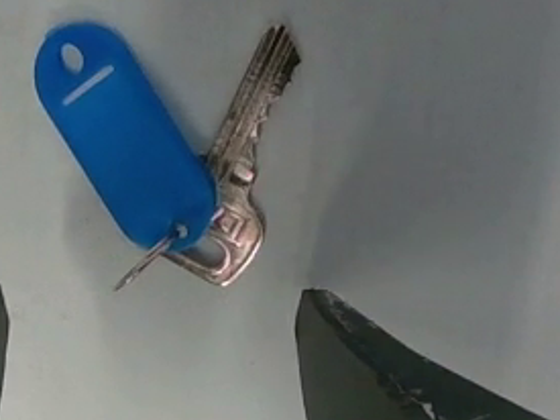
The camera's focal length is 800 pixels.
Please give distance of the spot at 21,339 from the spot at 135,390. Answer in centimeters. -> 3.1 centimeters
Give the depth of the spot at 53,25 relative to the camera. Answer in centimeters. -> 15.3 centimeters
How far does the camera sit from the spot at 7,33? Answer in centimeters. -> 15.6 centimeters
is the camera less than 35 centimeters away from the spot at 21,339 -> yes
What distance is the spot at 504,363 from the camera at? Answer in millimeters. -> 156 millimeters
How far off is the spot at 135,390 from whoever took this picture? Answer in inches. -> 7.2 inches
